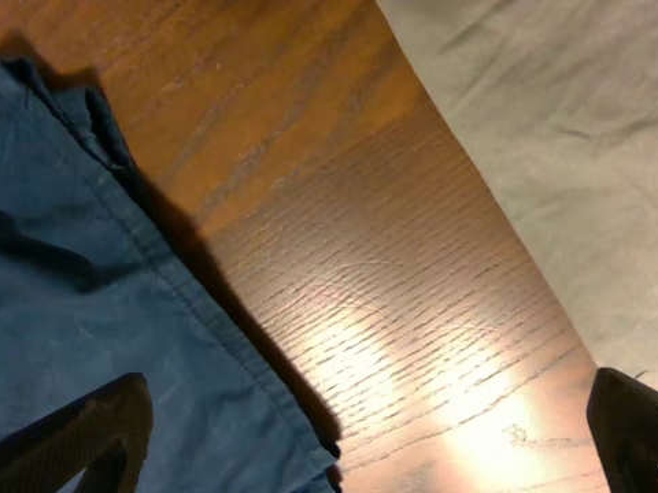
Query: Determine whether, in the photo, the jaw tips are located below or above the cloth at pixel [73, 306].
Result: below
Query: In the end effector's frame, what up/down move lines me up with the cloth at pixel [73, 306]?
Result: 55 millimeters down
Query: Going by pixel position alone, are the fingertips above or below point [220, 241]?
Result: below
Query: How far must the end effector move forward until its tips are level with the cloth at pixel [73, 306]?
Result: 125 millimeters
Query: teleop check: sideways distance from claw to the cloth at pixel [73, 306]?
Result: 155 millimeters to the left
